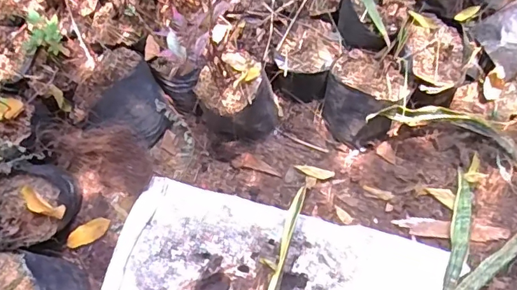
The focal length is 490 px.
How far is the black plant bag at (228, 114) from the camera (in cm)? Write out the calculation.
Endpoints: (236, 51), (236, 139)
True size: about 13.6 cm
Apparent size = 139 - 51 = 88 px
Depth = focal length * true size / apparent size = 490 * 13.6 / 88 = 75.7 cm
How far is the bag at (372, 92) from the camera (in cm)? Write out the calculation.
Endpoints: (358, 48), (358, 148)
True size: about 15.4 cm
Apparent size = 148 - 48 = 100 px
Depth = focal length * true size / apparent size = 490 * 15.4 / 100 = 75.5 cm
